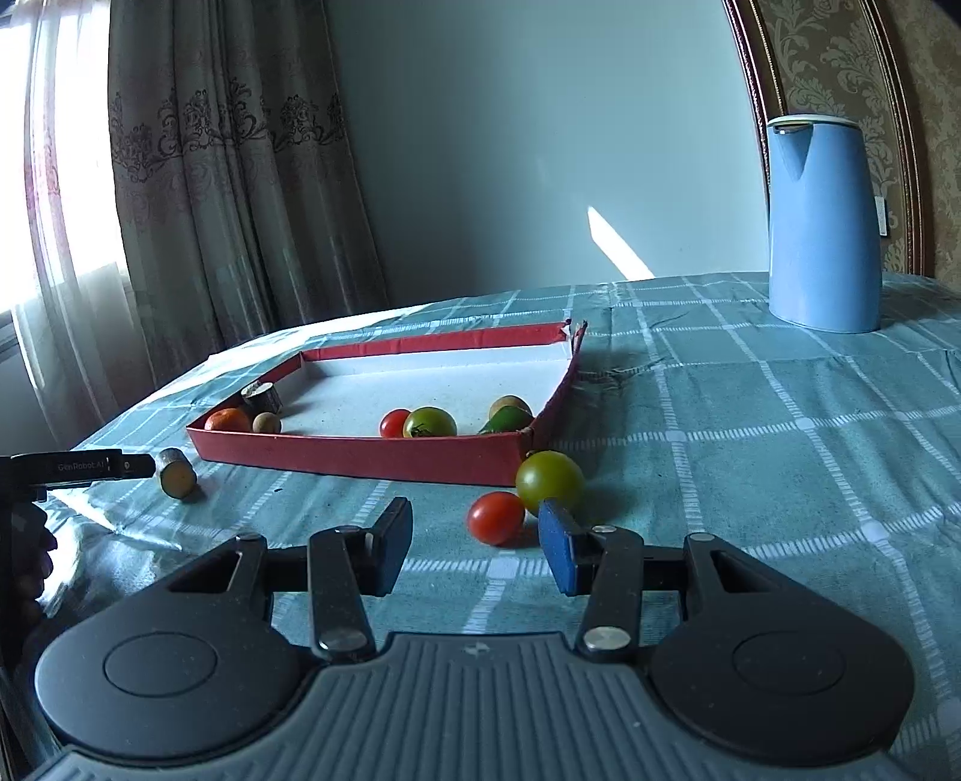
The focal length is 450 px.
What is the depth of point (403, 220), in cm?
136.5
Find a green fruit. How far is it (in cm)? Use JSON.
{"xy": [548, 476], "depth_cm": 20.7}
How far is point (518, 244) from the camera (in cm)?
122.2
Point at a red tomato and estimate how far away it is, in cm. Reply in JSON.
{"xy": [495, 516], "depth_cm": 20.2}
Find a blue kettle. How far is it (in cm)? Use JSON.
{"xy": [826, 237], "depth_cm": 32.8}
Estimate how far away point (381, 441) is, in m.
0.260
